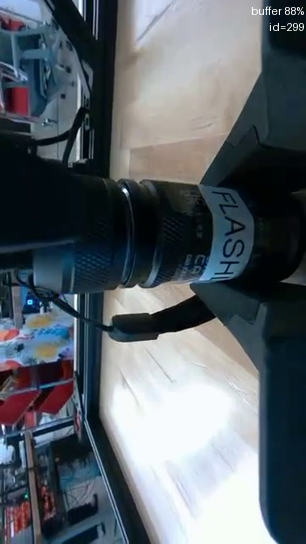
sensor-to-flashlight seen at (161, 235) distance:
6.3 cm.
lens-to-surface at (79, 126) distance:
33.2 cm.
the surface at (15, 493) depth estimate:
269.4 cm.
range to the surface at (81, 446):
290.6 cm.
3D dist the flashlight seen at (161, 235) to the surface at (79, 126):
32.9 cm.
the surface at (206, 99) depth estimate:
18.1 cm.
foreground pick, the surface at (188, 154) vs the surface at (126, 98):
The surface at (188, 154).
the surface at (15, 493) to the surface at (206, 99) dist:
370.2 cm.
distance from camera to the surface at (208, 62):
17.7 cm.
